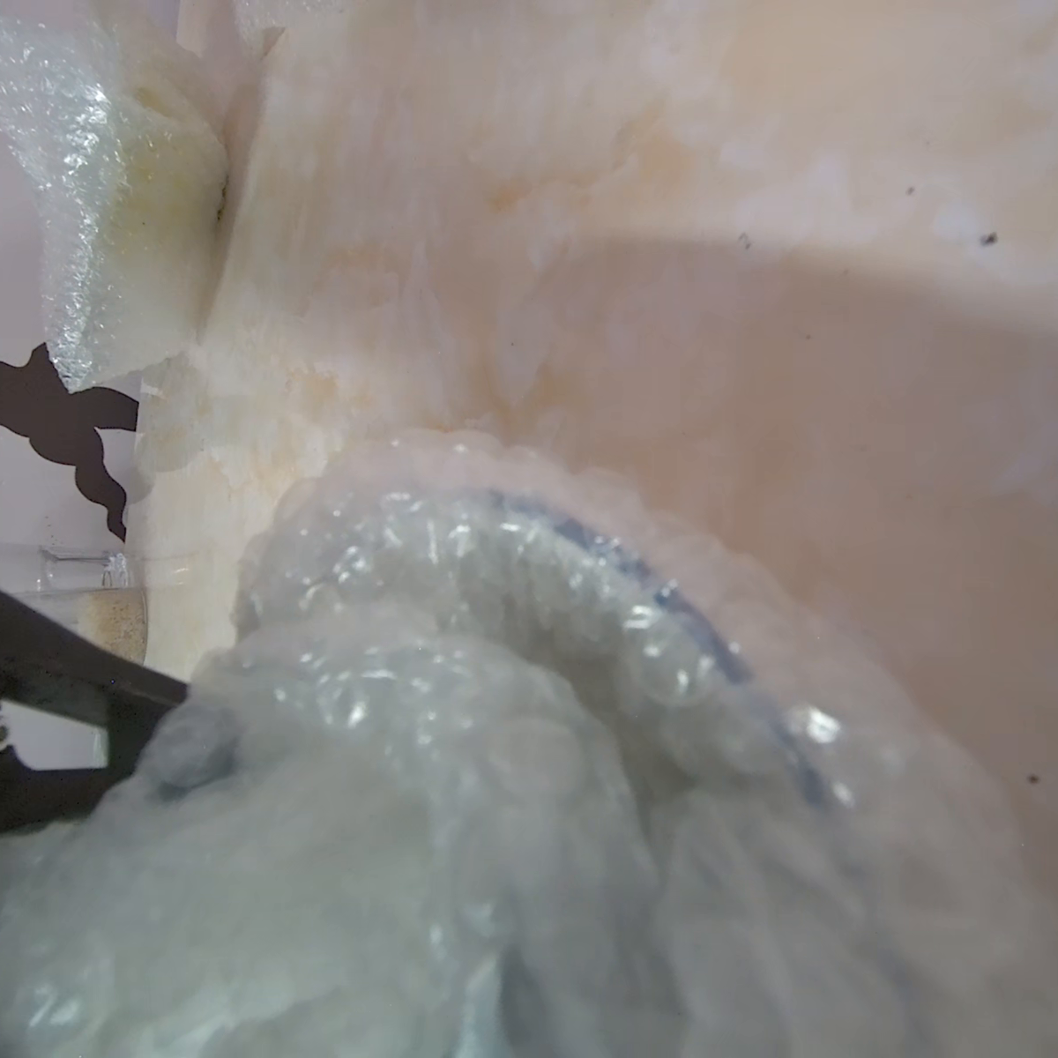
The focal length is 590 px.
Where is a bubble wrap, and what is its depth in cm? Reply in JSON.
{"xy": [104, 108], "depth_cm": 29.2}
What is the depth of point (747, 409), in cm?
12.0
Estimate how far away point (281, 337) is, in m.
0.295
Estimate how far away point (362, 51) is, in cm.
24.7
